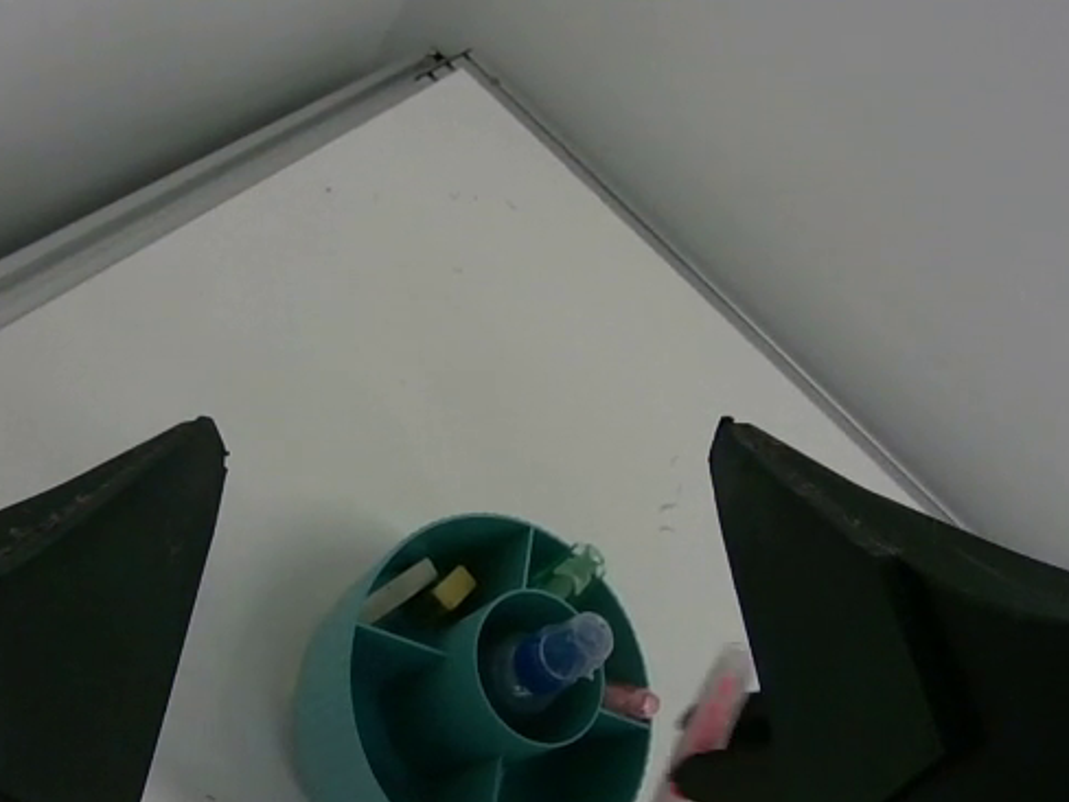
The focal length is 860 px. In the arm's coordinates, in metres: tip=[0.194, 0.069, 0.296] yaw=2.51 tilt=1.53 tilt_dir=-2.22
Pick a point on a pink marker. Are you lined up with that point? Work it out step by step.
Pink marker: at (631, 700)
Going straight down, the gripper lands at: (119, 764)
Offset right in the picture: about 0.193 m
Offset up in the picture: about 0.028 m
Picture right, in the arm's axes = (cos(yaw), sin(yaw)) = (cos(2.51), sin(2.51)) = (-0.807, 0.590)
Picture up, in the arm's axes = (-sin(yaw), cos(yaw)) = (-0.590, -0.807)
Move = offset right * picture right + offset up * picture up = 0.193 * (-0.807, 0.590) + 0.028 * (-0.590, -0.807) = (-0.172, 0.091) m
New position = tip + move = (0.194, 0.069) + (-0.172, 0.091) = (0.022, 0.160) m
Length of the move = sqrt((-0.172)^2 + 0.091^2) = 0.195 m
Lined up (within 0.02 m)? 0.195 >= 0.02, so no
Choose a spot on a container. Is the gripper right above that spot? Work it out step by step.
Container: at (340, 686)
Going straight down, the gripper lands at: (119, 764)
Offset right in the picture: about 0.063 m
Offset up in the picture: about 0.020 m
Picture right, in the arm's axes = (cos(yaw), sin(yaw)) = (cos(2.51), sin(2.51)) = (-0.807, 0.590)
Picture up, in the arm's axes = (-sin(yaw), cos(yaw)) = (-0.590, -0.807)
Move = offset right * picture right + offset up * picture up = 0.063 * (-0.807, 0.590) + 0.020 * (-0.590, -0.807) = (-0.063, 0.021) m
New position = tip + move = (0.194, 0.069) + (-0.063, 0.021) = (0.131, 0.090) m
Length of the move = sqrt((-0.063)^2 + 0.021^2) = 0.066 m
Lined up (within 0.02 m)? 0.066 >= 0.02, so no
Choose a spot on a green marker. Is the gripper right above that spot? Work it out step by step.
Green marker: at (572, 568)
Going straight down, the gripper lands at: (119, 764)
Offset right in the picture: about 0.166 m
Offset up in the picture: about 0.084 m
Picture right, in the arm's axes = (cos(yaw), sin(yaw)) = (cos(2.51), sin(2.51)) = (-0.807, 0.590)
Picture up, in the arm's axes = (-sin(yaw), cos(yaw)) = (-0.590, -0.807)
Move = offset right * picture right + offset up * picture up = 0.166 * (-0.807, 0.590) + 0.084 * (-0.590, -0.807) = (-0.184, 0.030) m
New position = tip + move = (0.194, 0.069) + (-0.184, 0.030) = (0.010, 0.099) m
Length of the move = sqrt((-0.184)^2 + 0.030^2) = 0.186 m
Lined up (within 0.02 m)? 0.186 >= 0.02, so no
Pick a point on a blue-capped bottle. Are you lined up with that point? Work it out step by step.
Blue-capped bottle: at (564, 654)
Going straight down, the gripper lands at: (119, 764)
Offset right in the picture: about 0.126 m
Offset up in the picture: about 0.025 m
Picture right, in the arm's axes = (cos(yaw), sin(yaw)) = (cos(2.51), sin(2.51)) = (-0.807, 0.590)
Picture up, in the arm's axes = (-sin(yaw), cos(yaw)) = (-0.590, -0.807)
Move = offset right * picture right + offset up * picture up = 0.126 * (-0.807, 0.590) + 0.025 * (-0.590, -0.807) = (-0.116, 0.054) m
New position = tip + move = (0.194, 0.069) + (-0.116, 0.054) = (0.078, 0.123) m
Length of the move = sqrt((-0.116)^2 + 0.054^2) = 0.128 m
Lined up (within 0.02 m)? 0.128 >= 0.02, so no
